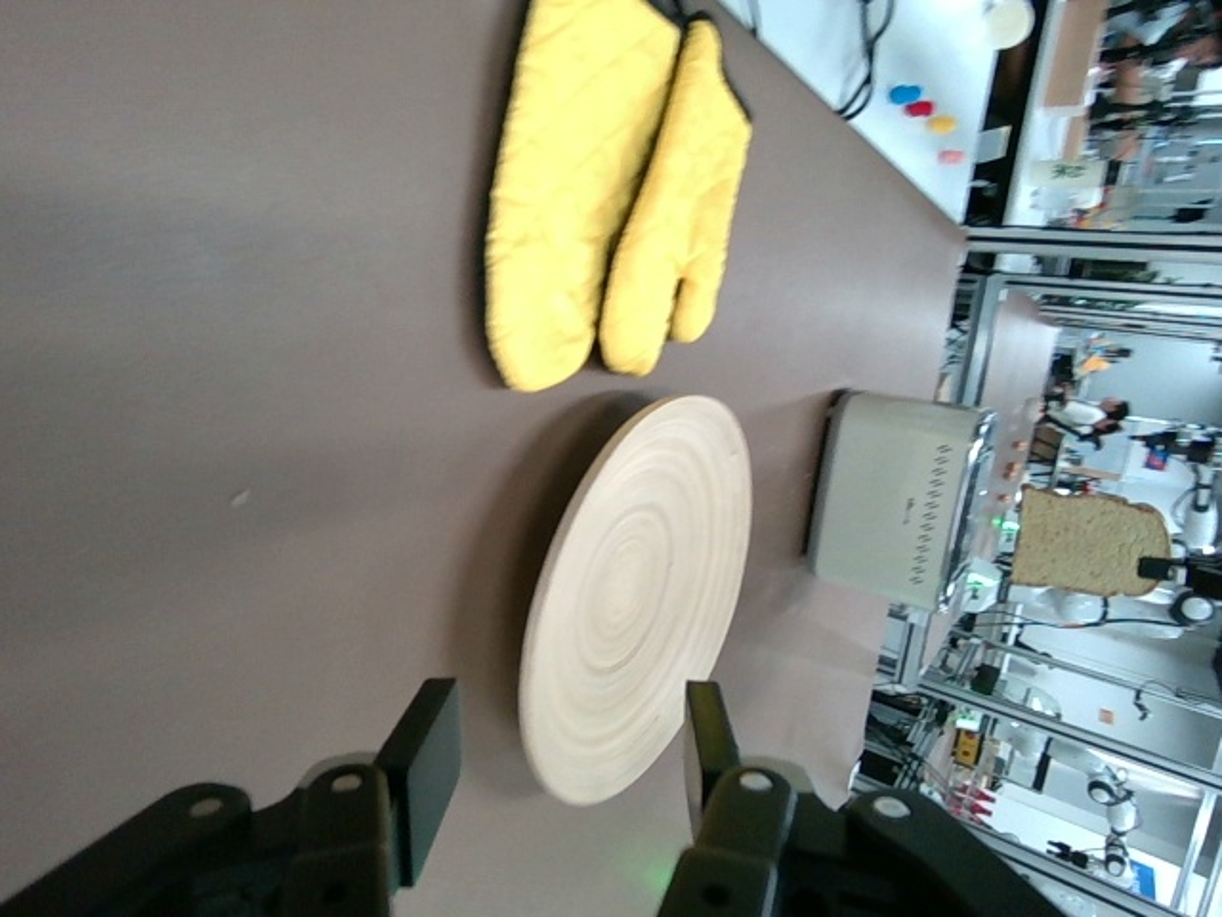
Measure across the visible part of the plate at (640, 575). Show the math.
Real size ≈ 29.5 cm
Edges: (567, 803), (703, 395)
Apparent size = √((703 - 567)² + (803 - 395)²) = 430 px
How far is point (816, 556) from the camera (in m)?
0.95
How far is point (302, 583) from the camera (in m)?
0.33
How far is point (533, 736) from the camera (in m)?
0.44
